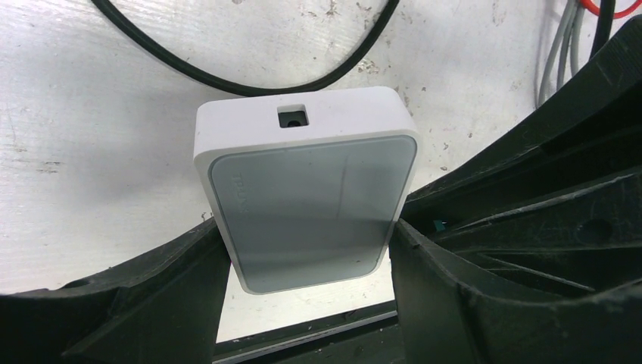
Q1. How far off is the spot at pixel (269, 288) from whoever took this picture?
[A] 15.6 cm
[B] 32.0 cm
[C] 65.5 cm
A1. A

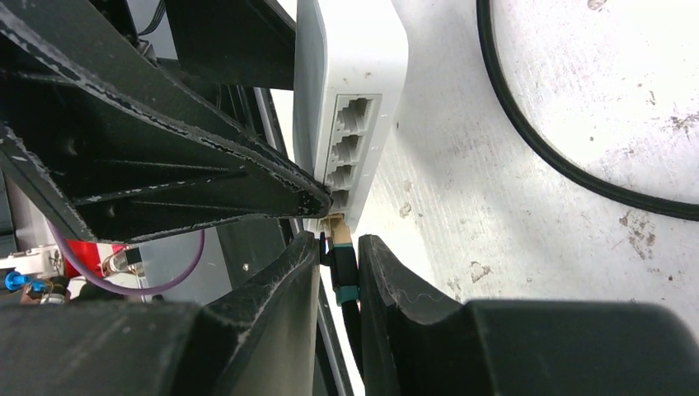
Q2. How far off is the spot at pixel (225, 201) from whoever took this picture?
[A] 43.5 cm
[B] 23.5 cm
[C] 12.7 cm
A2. C

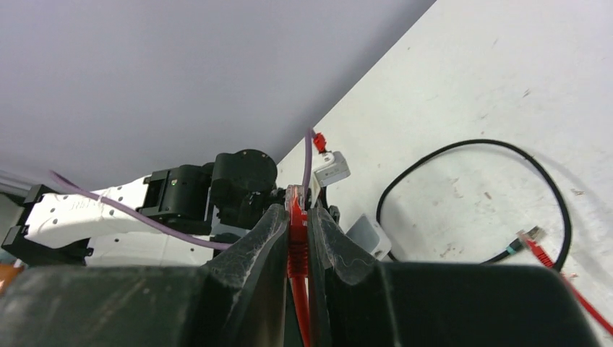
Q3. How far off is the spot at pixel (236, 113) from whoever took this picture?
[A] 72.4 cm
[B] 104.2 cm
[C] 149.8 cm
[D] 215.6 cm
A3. A

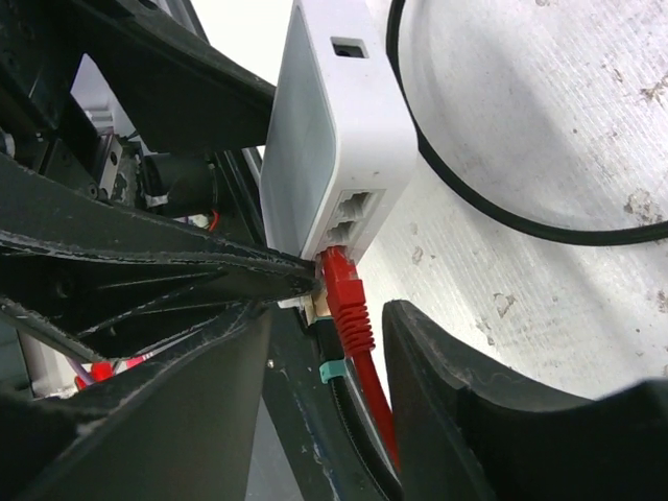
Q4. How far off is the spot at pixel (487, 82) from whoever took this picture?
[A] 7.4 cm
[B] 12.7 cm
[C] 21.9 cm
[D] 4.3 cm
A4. C

